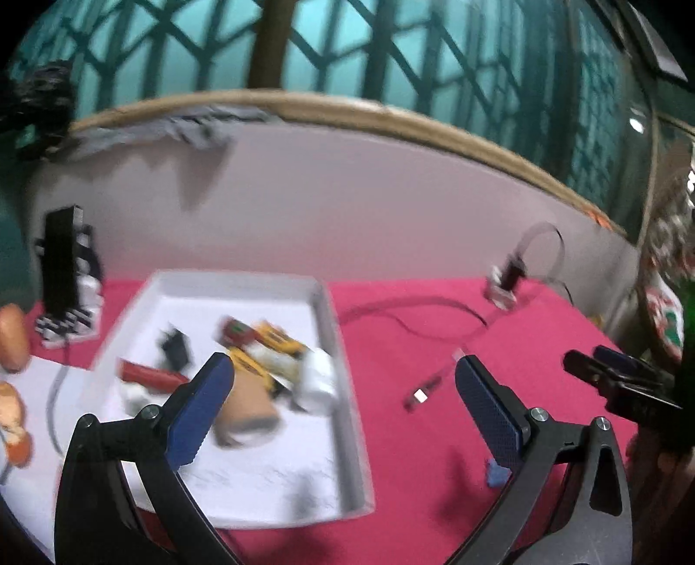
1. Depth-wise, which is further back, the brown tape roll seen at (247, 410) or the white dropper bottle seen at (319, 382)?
the white dropper bottle
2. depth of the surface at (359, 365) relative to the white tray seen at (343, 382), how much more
73 millimetres
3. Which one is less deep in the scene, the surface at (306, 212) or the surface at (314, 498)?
the surface at (314, 498)
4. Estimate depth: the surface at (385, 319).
397 millimetres
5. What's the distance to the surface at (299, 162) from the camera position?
349 millimetres
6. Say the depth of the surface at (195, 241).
360 millimetres
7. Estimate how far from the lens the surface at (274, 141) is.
324 millimetres
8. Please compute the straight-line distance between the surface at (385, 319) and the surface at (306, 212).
200 millimetres
